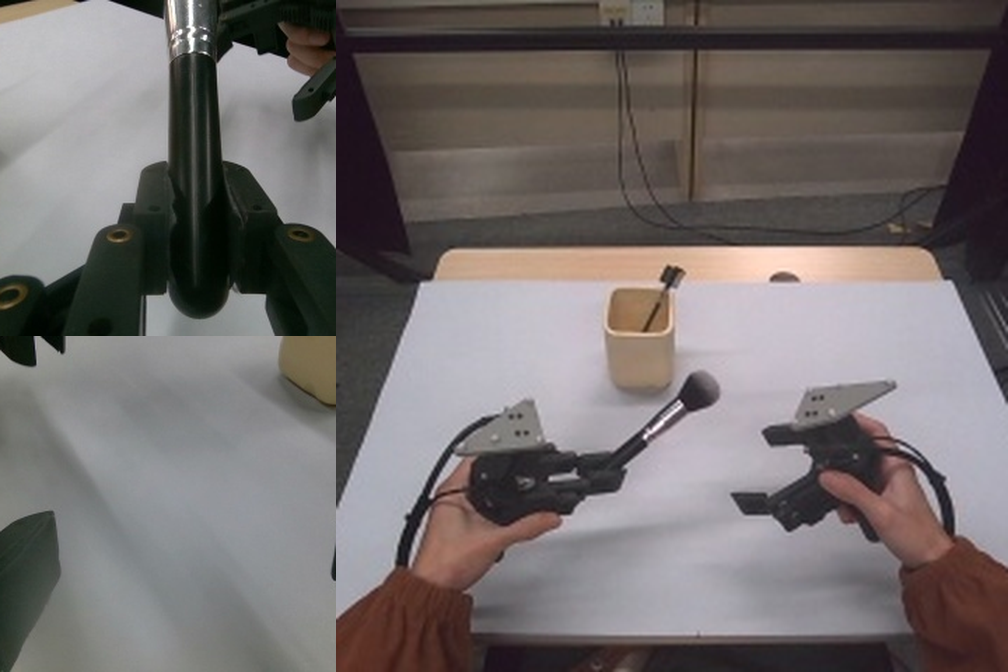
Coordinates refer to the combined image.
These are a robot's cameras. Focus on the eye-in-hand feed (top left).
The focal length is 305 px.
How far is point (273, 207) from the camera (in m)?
0.077
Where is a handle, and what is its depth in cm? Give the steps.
Pixel: (195, 174)
Edges: (168, 160), (220, 159)
Apparent size = √((220 - 168)² + (160 - 159)²) = 52 px
Physical size ≈ 1.7 cm
Depth = focal length · physical size / apparent size = 305 · 1.7 / 52 = 10.0 cm
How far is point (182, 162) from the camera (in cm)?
9.5
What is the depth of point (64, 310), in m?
0.065
